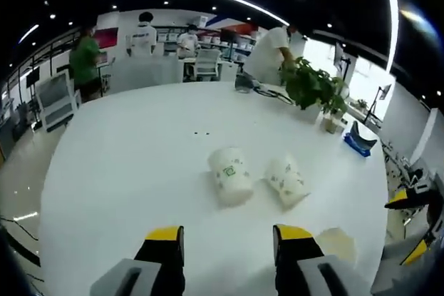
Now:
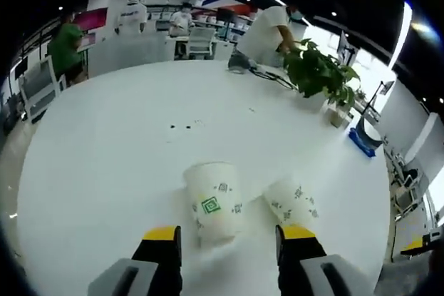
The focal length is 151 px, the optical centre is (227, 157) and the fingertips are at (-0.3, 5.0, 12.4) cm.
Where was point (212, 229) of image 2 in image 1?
[230, 187]
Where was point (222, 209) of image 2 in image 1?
[237, 173]
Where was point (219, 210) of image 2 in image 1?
[235, 173]
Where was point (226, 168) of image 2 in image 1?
[238, 151]
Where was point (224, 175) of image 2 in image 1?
[237, 155]
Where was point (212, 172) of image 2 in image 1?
[228, 153]
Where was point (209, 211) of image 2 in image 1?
[228, 174]
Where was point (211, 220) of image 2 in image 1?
[230, 180]
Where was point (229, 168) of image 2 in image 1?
[240, 152]
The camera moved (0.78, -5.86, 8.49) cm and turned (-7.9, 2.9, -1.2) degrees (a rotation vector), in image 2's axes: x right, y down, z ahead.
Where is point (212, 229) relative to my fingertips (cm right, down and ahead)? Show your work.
In image 1: (230, 187)
Lens distortion: too large to triangulate
Depth ≈ 14.1 cm
Right of the camera ≈ -1.6 cm
Down from the camera ≈ 7.3 cm
Offset = (right, down, depth) - fingertips = (-1.6, 7.3, 14.1) - (-0.3, 5.0, 12.4) = (-1.3, 2.3, 1.7) cm
Between the fingers? no
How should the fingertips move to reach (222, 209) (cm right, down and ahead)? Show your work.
In image 1: (237, 173)
Lens distortion: small
With the camera's turn undone = (237, 173) rotated by (7.9, -2.9, 1.2) degrees = (229, 152)
Shift in y = 152 - 209 = -57 px
Pixels from centre = 152 - 157 = -5 px
Depth = (focal length * move down - pixels from centre * move ahead) / shift = (151 * (-5.86) - (-5) * 8.49) / (-57) = (-884.86 - (-42.45)) / (-57) = -842.41 / (-57) = 14.8 cm
Right of the camera ≈ -0.5 cm
Down from the camera ≈ 5.4 cm
Offset = (right, down, depth) - fingertips = (-0.5, 5.4, 14.8) - (-0.3, 5.0, 12.4) = (-0.2, 0.4, 2.4) cm
Between the fingers? no
